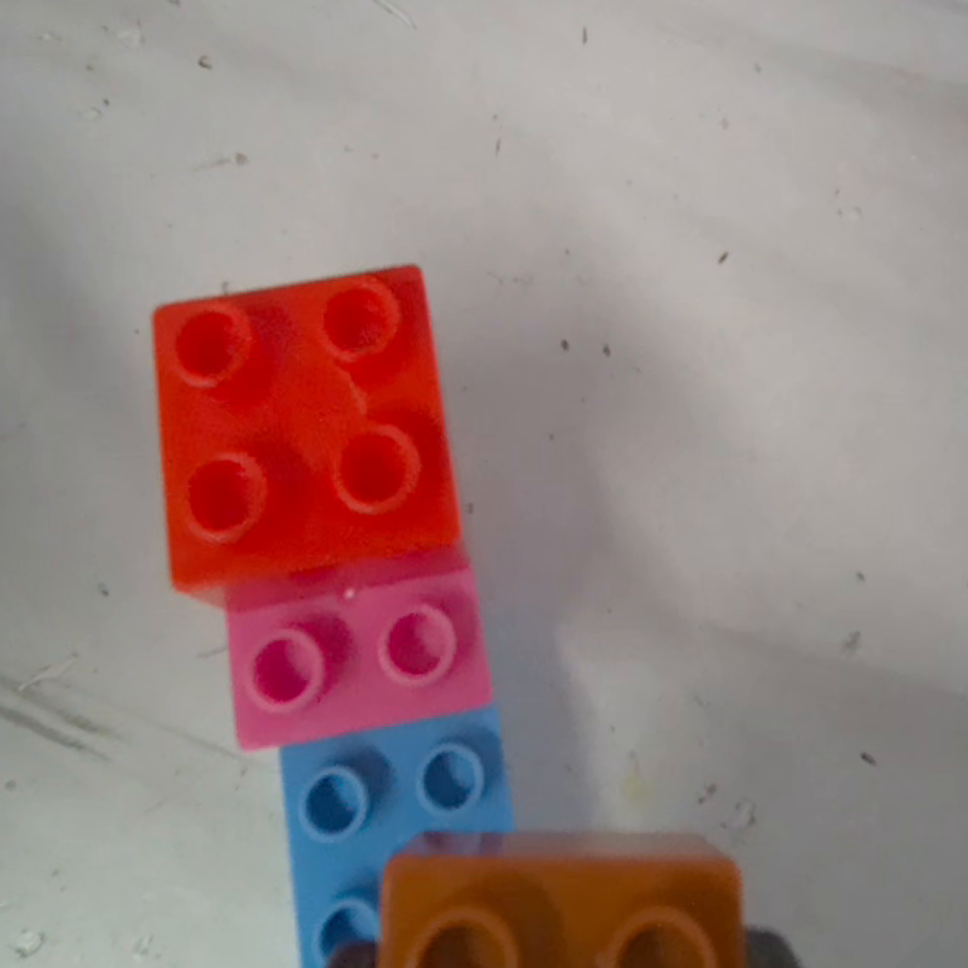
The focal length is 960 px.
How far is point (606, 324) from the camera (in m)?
0.173
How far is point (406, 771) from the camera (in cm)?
12.6
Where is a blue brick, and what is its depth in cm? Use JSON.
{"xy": [409, 778], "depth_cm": 12.6}
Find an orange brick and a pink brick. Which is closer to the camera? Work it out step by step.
Orange brick: at (559, 950), depth: about 8.1 cm
Pink brick: at (352, 649), depth: about 11.6 cm
Comparison: 8.1 < 11.6
Closer to the camera: orange brick
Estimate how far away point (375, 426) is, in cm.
10.6
